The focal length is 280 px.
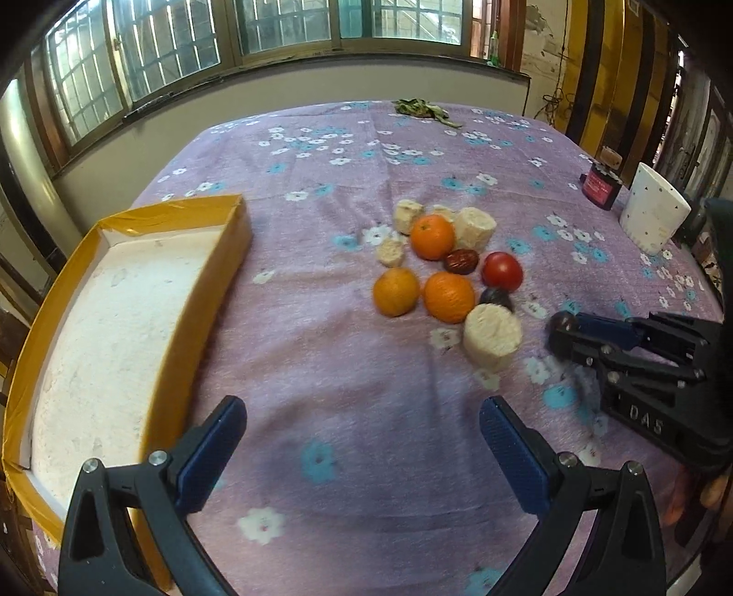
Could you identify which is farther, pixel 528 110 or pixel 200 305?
pixel 528 110

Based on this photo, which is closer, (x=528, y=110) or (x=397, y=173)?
(x=397, y=173)

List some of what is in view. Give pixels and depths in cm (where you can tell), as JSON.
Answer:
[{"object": "tray", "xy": [114, 293]}, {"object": "bench", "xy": [320, 321], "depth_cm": 18.5}]

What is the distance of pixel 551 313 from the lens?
18.2cm

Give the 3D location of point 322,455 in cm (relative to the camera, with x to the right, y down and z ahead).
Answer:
(-2.1, 7.5, 13.8)

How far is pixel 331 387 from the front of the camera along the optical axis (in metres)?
0.16

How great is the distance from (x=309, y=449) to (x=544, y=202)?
0.35 metres

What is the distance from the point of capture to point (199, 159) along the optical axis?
0.38 metres

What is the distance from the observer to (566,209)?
267 millimetres

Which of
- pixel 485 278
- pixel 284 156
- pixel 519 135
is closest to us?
pixel 485 278

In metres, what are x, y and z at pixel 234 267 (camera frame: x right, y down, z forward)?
(-0.102, -0.038, 0.207)

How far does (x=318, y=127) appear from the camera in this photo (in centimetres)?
41.3

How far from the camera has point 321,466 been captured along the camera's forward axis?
0.441 ft

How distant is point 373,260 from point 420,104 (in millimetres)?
438

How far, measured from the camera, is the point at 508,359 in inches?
5.79

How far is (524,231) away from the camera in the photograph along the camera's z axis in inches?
9.32

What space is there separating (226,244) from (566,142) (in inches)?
28.04

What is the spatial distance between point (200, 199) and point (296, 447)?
231 millimetres
